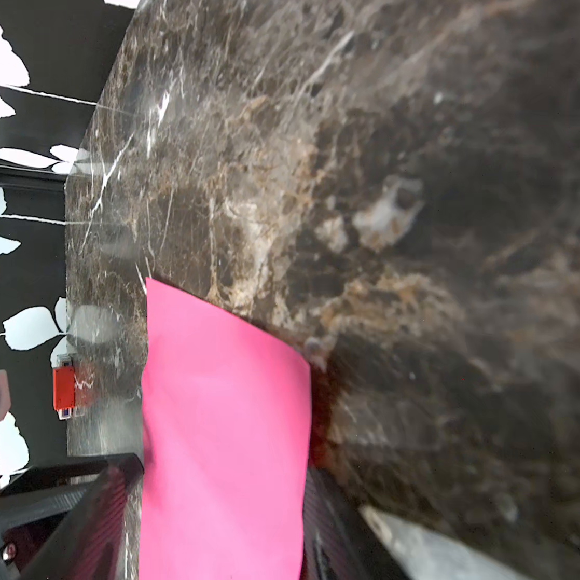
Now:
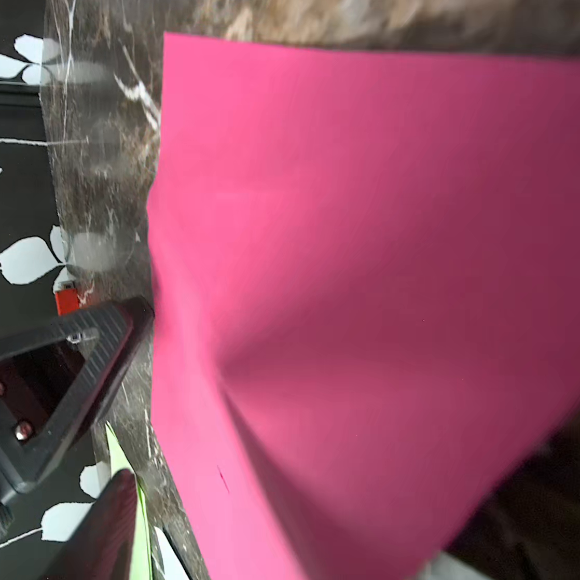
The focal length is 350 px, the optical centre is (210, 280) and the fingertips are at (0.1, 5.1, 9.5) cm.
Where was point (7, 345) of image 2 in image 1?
[23, 512]
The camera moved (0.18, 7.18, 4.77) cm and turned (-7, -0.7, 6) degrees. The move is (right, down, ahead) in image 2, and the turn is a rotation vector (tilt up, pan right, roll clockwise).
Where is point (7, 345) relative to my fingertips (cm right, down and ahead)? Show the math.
In image 1: (23, 512)
Lens distortion: small, but non-square pixels can throw off triangulation
Depth: about 15.0 cm
Right of the camera: about -8.8 cm
Down from the camera: about 2.6 cm
Offset = (right, down, depth) - fingertips = (-8.8, 2.6, 15.0) - (0.1, 5.1, 9.5) = (-8.9, -2.5, 5.5) cm
Between the fingers? no
